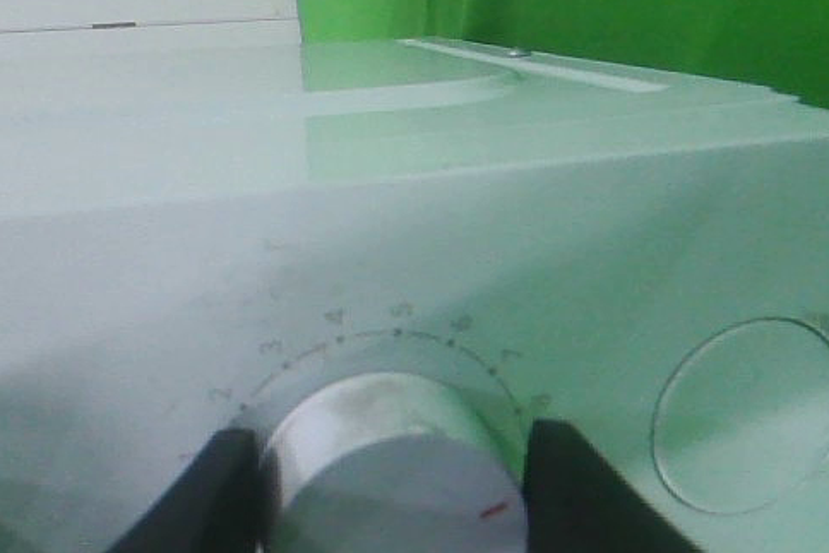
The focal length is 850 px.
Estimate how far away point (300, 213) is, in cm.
11.4
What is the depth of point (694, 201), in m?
0.124
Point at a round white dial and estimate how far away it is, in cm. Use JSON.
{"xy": [382, 529], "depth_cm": 11.0}
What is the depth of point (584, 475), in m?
0.105
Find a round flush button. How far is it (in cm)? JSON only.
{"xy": [751, 416], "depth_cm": 13.4}
